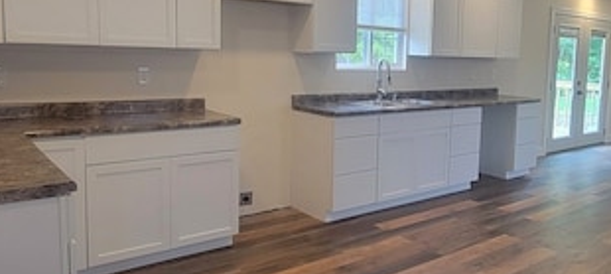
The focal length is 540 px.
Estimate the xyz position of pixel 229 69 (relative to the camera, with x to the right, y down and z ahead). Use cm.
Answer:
(-53, -50, 415)

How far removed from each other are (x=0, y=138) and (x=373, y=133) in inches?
96.1

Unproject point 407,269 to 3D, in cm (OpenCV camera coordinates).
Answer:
(64, 81, 335)

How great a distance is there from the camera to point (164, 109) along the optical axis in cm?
392

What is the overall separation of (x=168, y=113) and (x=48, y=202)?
75.4 inches

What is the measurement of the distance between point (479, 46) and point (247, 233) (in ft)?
10.0

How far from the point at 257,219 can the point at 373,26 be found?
6.57 feet

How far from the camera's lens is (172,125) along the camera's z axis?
11.0ft

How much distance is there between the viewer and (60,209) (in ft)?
6.40

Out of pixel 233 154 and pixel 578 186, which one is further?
pixel 578 186

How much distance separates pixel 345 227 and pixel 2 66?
2.39 m

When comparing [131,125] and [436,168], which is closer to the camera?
[131,125]

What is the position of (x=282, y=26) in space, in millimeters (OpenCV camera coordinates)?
(-155, -875, 4347)

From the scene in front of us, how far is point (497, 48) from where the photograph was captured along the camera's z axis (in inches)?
219

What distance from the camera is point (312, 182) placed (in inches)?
171

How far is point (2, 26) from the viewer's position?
123 inches

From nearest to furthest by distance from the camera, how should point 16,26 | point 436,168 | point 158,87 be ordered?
1. point 16,26
2. point 158,87
3. point 436,168

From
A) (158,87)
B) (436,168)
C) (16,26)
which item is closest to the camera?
(16,26)

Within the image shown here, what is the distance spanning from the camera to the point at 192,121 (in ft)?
11.3

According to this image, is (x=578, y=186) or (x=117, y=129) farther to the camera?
(x=578, y=186)

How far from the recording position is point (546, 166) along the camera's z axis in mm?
6128

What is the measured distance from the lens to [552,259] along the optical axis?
341 centimetres

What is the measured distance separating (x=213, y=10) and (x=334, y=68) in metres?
1.33
